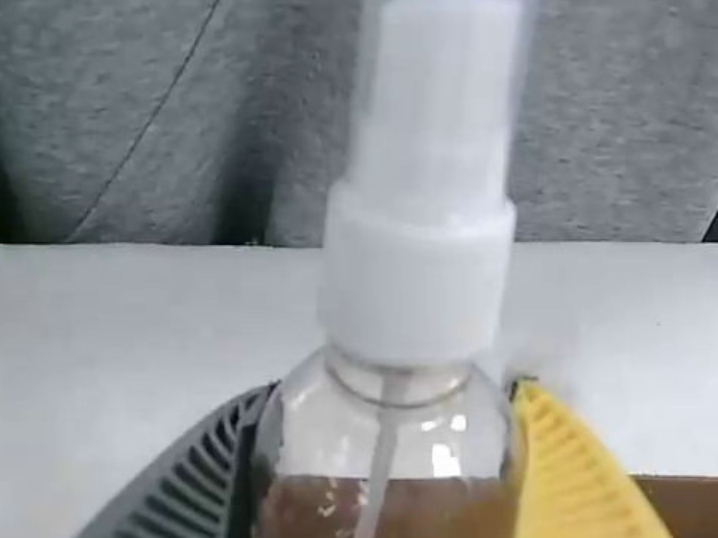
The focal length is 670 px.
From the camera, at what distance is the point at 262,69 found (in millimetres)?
251

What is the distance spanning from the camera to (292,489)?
99mm

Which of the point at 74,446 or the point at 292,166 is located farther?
the point at 292,166

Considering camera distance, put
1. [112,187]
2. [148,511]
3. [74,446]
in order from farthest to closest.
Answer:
[112,187]
[74,446]
[148,511]

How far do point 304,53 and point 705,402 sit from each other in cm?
19.8

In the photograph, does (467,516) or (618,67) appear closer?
(467,516)

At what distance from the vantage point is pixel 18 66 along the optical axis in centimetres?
24.7

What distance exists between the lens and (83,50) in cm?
24.1

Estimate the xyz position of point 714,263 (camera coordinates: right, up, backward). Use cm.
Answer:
(17.1, 0.2, -32.5)

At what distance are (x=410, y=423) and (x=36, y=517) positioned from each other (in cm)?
14.6

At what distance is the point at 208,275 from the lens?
0.286 metres

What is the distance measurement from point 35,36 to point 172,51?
0.154 feet

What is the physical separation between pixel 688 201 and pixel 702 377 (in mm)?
85

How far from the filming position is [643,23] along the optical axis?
24.7 centimetres

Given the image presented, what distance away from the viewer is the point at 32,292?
0.267 metres

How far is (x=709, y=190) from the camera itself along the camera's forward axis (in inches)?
11.89

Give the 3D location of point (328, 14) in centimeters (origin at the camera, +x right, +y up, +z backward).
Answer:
(-1.1, 8.8, -23.7)

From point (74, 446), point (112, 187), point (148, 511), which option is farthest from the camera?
point (112, 187)

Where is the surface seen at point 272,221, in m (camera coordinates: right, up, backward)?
(-0.038, 0.021, -0.299)

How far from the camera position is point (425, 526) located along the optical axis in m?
0.094

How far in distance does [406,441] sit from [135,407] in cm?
15.6

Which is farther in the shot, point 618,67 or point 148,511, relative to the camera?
point 618,67

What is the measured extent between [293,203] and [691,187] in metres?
0.175
